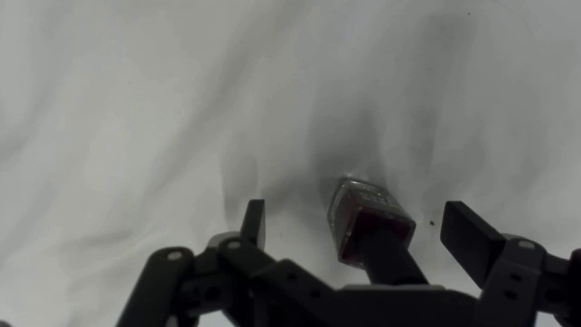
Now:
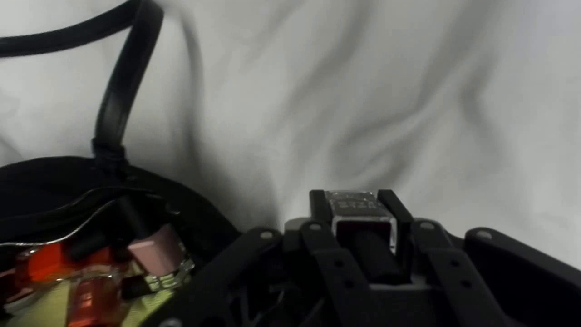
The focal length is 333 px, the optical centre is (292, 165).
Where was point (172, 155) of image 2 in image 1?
out of view
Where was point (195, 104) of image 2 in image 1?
out of view
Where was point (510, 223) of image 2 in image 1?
out of view
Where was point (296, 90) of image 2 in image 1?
out of view
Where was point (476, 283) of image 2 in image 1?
on the gripper
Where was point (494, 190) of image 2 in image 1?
out of view
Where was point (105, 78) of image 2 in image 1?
out of view
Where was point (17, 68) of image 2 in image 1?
out of view
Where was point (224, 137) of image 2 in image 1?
out of view
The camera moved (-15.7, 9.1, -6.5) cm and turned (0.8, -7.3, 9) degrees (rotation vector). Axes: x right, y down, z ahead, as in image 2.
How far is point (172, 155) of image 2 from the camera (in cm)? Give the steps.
Same point in image 1: out of view, so can't triangulate
Depth by eye ≈ 28.5 cm
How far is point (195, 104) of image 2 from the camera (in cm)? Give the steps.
Same point in image 1: out of view, so can't triangulate
Depth by eye ≈ 27.2 cm
